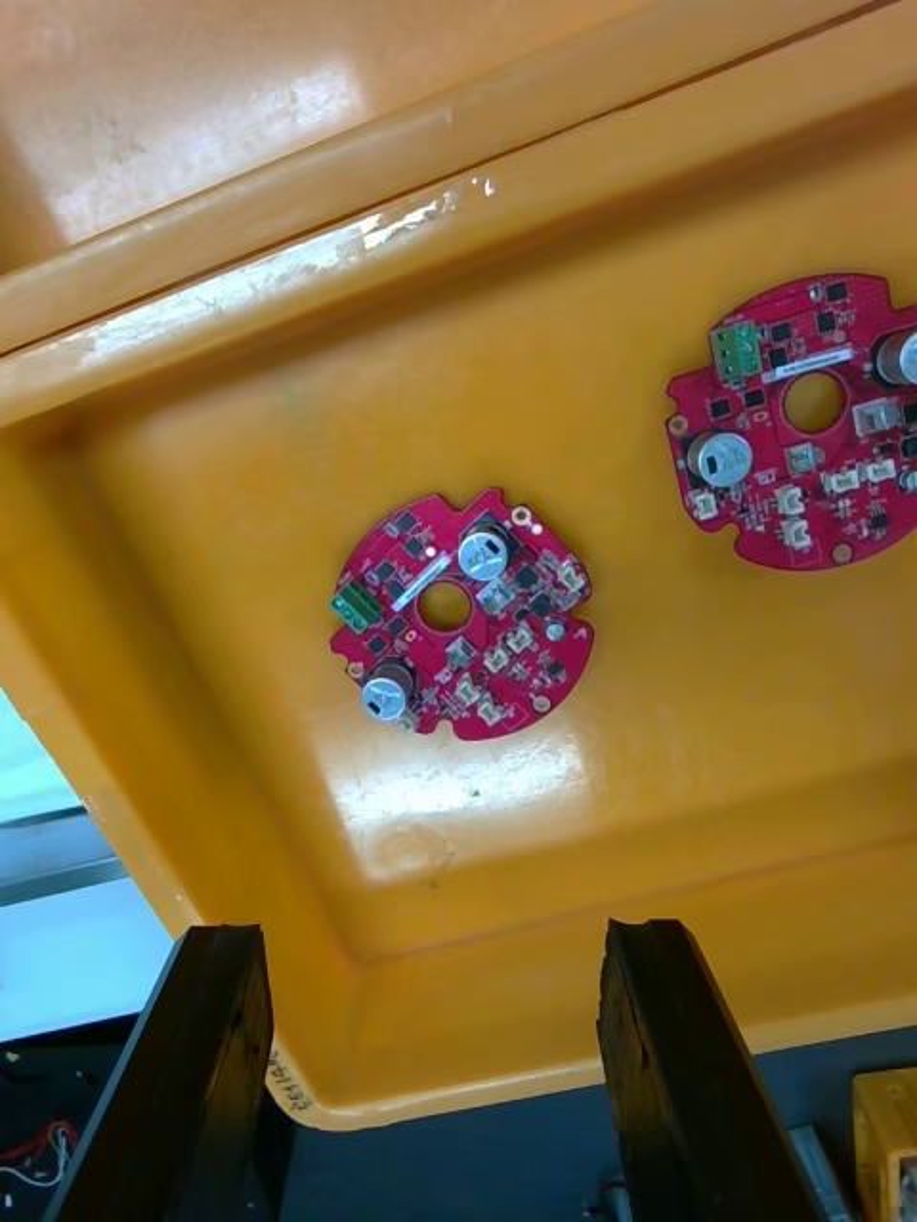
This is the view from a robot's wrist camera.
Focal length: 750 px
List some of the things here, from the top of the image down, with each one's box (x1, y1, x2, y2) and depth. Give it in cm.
1. yellow plastic tray: [0, 0, 917, 1127]; 24.9 cm
2. red circuit board: [667, 275, 917, 571]; 23.9 cm
3. red circuit board: [331, 489, 592, 741]; 26.1 cm

